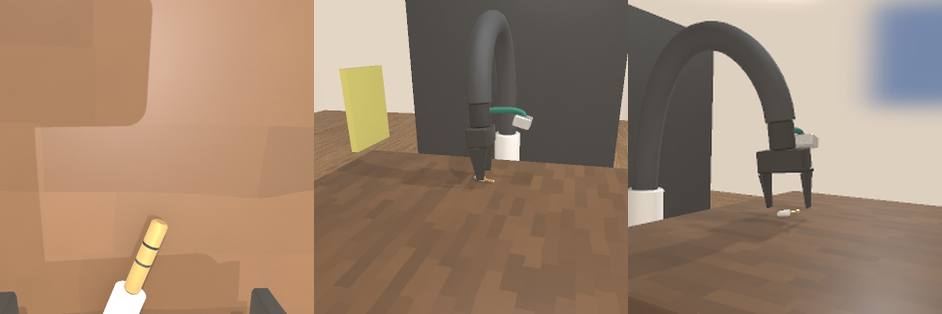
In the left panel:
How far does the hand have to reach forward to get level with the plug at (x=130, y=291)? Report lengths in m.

0.008 m

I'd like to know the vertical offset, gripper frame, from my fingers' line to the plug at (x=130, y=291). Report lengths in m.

Up: 0.001 m

